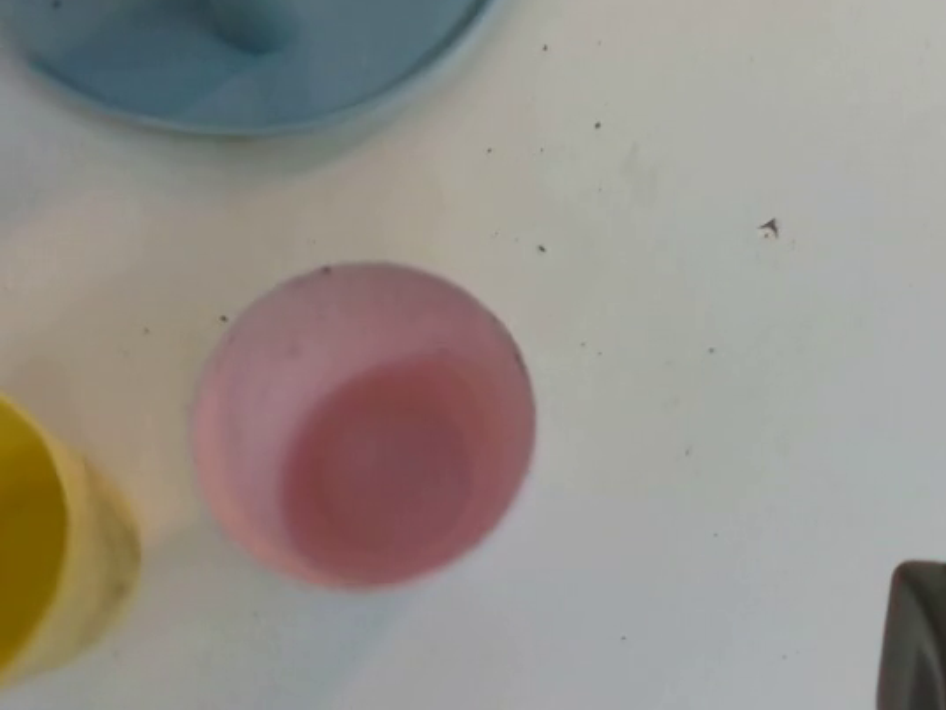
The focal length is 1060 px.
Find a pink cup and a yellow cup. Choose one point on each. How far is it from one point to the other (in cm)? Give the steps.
Pink cup: pixel (365, 418), depth: about 32.9 cm
Yellow cup: pixel (67, 591), depth: about 24.4 cm
Offset across the image: about 6.3 cm
Depth offset = 32.9 - 24.4 = 8.5 cm
Total distance = sqrt(offset across the image^2 + depth offset^2) = sqrt(6.3^2 + 8.5^2) = 10.6 cm
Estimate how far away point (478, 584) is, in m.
0.321
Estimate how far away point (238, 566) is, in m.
0.318
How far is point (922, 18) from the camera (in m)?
0.393
